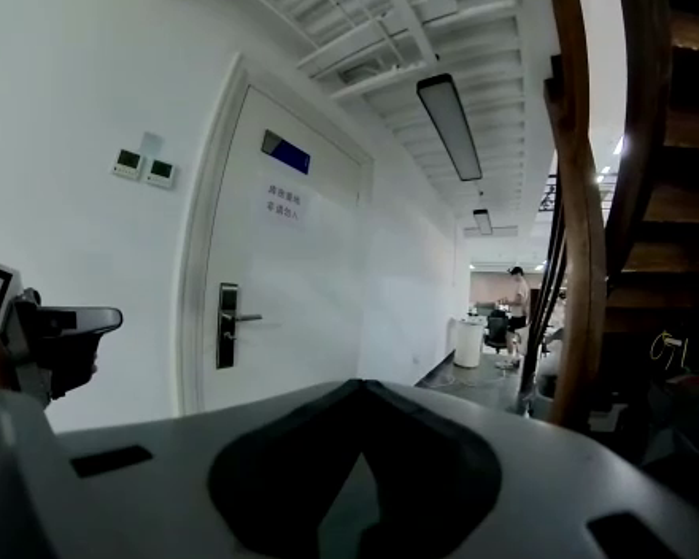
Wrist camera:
Quick one: depth of point (328,321)? Give it in meters.
1.35 meters

camera to point (259,291) distance pls
Give it in meters.
0.99 meters

Looking at this photo, is point (318,221) or point (532,339) farther from where the picture was taken?
point (532,339)

How far away from the viewer does point (396,189) sit? Give it in meters.
1.98 meters

which of point (193,359) and point (281,313) does the camera see from farther away
point (281,313)

How far apart, point to point, are point (281,313) and point (193,359)? Give it in meters.
0.43 meters

